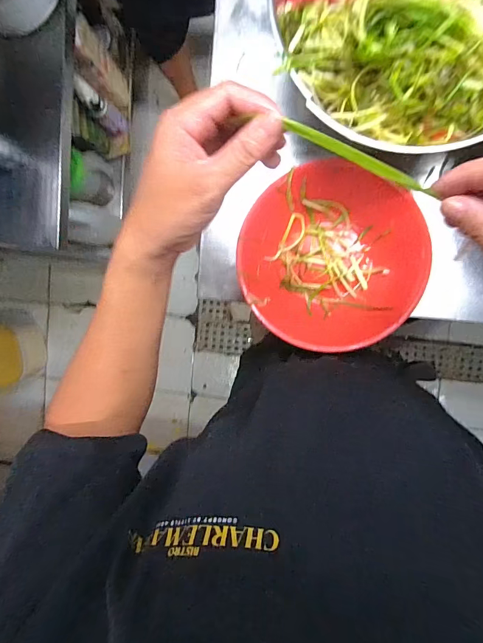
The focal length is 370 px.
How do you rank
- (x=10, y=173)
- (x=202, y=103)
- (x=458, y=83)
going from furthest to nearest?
1. (x=10, y=173)
2. (x=458, y=83)
3. (x=202, y=103)

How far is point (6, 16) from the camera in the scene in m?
0.767

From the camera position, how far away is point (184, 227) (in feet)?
0.856

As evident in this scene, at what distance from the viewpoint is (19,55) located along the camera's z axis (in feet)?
2.717

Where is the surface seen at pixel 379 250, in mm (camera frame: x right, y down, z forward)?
(178, -91, 481)

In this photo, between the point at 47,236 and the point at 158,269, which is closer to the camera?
the point at 158,269

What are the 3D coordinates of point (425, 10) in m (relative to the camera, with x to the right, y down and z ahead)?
(0.152, -0.257, 0.309)

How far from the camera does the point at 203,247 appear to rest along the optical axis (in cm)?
52.6

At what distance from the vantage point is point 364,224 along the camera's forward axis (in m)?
0.482

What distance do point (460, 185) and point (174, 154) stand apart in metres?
0.182

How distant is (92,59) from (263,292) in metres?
0.962

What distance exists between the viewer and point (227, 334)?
1464 millimetres

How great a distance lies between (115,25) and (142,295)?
1.207 meters

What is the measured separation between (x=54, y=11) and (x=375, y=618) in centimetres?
124.8

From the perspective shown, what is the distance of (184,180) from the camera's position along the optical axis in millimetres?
246

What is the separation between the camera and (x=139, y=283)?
293mm

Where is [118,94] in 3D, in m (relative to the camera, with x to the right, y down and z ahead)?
(-0.388, -0.720, 1.184)

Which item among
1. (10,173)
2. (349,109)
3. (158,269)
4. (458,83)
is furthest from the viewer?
(10,173)

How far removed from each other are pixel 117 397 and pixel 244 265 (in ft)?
0.711

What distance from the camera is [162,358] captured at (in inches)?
57.47

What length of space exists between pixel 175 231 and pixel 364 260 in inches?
12.34

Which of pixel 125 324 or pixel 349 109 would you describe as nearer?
pixel 125 324

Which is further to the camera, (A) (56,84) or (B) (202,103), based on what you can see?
(A) (56,84)
